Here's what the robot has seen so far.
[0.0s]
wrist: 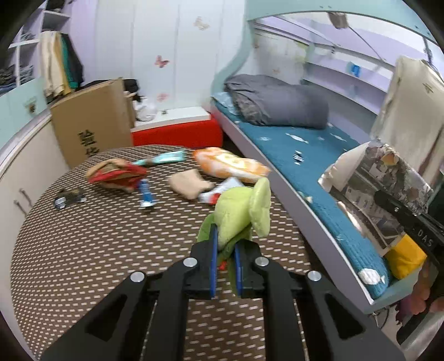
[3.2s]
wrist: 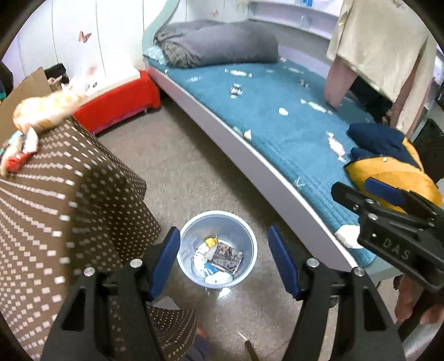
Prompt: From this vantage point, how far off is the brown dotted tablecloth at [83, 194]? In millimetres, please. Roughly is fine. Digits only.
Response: 90

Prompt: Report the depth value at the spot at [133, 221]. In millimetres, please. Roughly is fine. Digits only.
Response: 216

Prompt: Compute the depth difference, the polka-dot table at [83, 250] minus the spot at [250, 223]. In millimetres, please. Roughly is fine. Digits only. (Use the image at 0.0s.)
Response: 77

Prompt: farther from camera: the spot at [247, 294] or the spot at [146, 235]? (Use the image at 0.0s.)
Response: spot at [146, 235]

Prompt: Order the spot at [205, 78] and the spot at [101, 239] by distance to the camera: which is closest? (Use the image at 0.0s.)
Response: spot at [101, 239]

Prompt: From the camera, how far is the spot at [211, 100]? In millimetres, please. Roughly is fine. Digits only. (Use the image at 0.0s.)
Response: 1556

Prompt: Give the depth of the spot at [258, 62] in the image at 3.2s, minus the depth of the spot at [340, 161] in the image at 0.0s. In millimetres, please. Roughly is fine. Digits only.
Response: 843

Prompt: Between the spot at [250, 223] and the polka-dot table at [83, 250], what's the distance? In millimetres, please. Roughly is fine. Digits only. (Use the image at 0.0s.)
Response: 245

